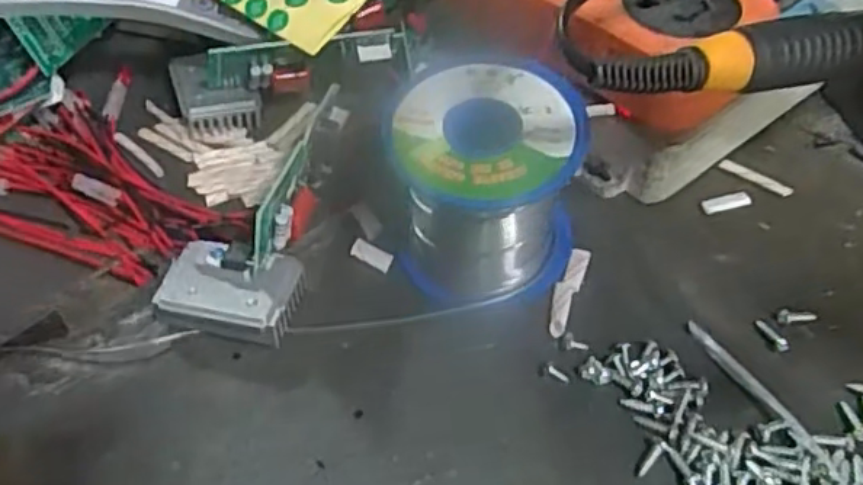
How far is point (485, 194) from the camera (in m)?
0.256
